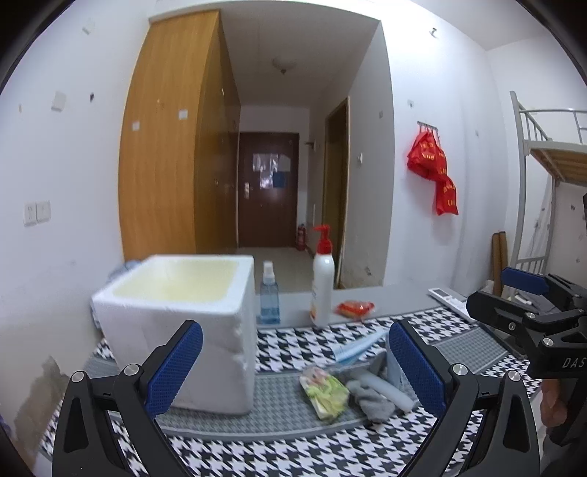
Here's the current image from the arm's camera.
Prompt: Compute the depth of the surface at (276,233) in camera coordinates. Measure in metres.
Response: 3.960 metres

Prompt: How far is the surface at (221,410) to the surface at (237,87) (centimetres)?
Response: 356.2 centimetres

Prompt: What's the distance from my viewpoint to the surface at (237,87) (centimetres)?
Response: 252.9 centimetres

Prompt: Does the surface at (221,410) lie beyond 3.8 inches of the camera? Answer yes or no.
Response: Yes

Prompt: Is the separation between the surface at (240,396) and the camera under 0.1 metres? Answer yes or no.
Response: No

